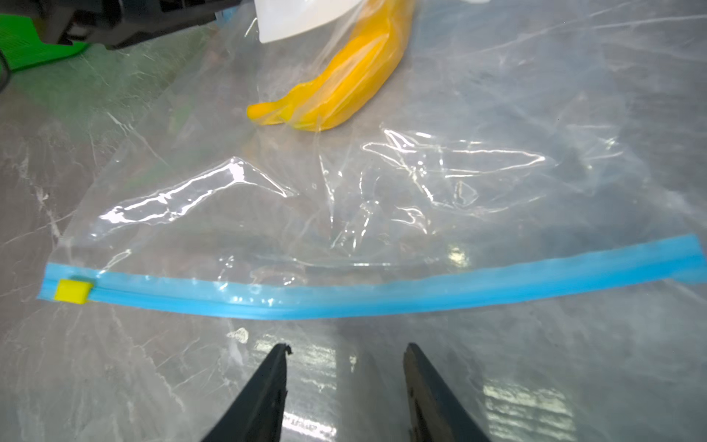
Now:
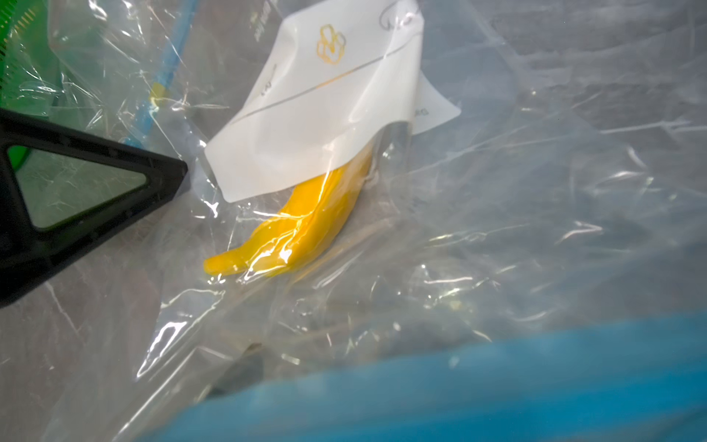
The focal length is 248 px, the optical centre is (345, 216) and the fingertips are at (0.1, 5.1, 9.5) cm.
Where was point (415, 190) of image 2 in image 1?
[483, 65]
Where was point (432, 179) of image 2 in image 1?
[501, 57]
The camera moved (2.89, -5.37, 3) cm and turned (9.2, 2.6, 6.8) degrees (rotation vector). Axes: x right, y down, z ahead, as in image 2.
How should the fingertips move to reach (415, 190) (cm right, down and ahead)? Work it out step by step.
Match in image 1: (483, 65)
Lens distortion: small, but non-square pixels can throw off triangulation
Depth ≈ 13.1 cm
Right of the camera = (x − centre x) × depth ÷ focal length = (415 − 345) × 13.1 ÷ 248 = 3.7 cm
Down from the camera = (y − centre y) × depth ÷ focal length = (190 − 216) × 13.1 ÷ 248 = -1.4 cm
Offset = (right, down, depth) − fingertips = (3.7, -1.4, 13.1) − (0.1, 5.1, 9.5) = (3.6, -6.5, 3.6) cm
Between the fingers? no
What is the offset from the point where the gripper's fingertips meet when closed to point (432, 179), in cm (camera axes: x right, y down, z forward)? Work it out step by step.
Match in image 1: (501, 57)
Lens distortion: small, but non-square pixels can throw off triangulation
Depth ≈ 13.0 cm
Right of the camera = (x − centre x) × depth ÷ focal length = (432 − 345) × 13.0 ÷ 248 = 4.6 cm
Down from the camera = (y − centre y) × depth ÷ focal length = (179 − 216) × 13.0 ÷ 248 = -1.9 cm
Offset = (right, down, depth) − fingertips = (4.6, -1.9, 13.0) − (0.1, 5.1, 9.5) = (4.5, -7.0, 3.5) cm
Between the fingers? no
